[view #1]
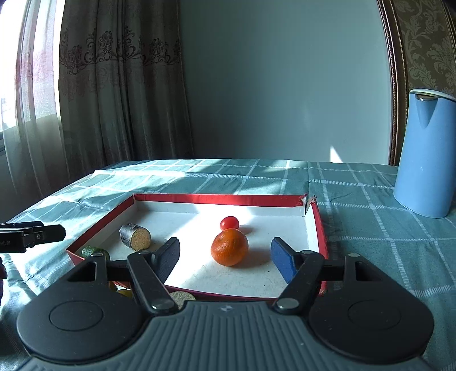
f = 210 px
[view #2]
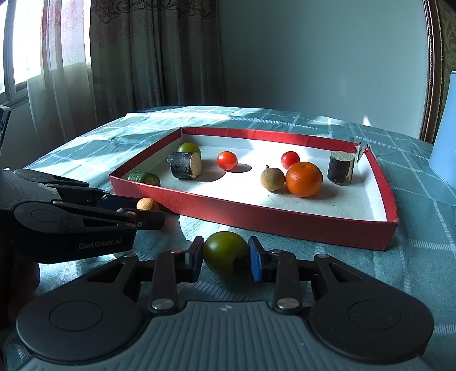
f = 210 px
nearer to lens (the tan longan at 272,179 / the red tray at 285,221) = red tray
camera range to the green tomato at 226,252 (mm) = 126
